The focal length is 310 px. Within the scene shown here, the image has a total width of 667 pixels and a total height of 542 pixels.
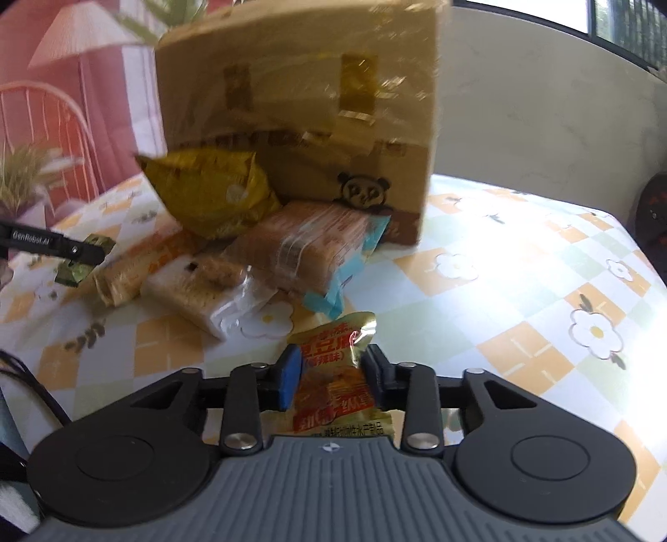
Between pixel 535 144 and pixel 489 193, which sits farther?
pixel 535 144

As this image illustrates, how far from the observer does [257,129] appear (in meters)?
0.26

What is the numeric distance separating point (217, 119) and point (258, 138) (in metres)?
0.05

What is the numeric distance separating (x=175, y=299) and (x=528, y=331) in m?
0.26

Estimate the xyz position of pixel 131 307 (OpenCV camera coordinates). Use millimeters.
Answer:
(-173, 27, 230)

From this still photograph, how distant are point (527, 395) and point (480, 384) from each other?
0.01 metres

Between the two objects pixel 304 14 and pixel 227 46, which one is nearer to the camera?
pixel 304 14

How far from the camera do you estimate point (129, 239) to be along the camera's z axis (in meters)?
0.33

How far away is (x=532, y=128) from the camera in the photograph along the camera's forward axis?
110.5cm

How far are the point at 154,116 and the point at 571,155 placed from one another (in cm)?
167.6

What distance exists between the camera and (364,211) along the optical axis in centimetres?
27.6

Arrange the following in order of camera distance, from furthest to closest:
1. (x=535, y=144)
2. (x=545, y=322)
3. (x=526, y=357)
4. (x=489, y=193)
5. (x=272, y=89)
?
(x=535, y=144), (x=489, y=193), (x=272, y=89), (x=545, y=322), (x=526, y=357)

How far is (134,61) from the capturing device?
1.491 ft

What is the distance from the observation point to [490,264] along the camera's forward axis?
0.26m

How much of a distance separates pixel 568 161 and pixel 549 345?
59.07 inches

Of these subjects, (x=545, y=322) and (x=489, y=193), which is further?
(x=489, y=193)

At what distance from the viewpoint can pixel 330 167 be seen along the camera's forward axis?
0.854ft

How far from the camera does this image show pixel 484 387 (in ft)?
0.25

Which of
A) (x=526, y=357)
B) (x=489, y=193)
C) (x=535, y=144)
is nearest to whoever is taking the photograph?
(x=526, y=357)

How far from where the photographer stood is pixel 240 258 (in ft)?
0.74

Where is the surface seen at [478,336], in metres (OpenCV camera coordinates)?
(0.102, 0.041, 0.196)

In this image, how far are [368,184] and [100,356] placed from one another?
0.867 feet

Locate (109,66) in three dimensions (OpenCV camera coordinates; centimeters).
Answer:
(-46.0, -43.4, 40.4)
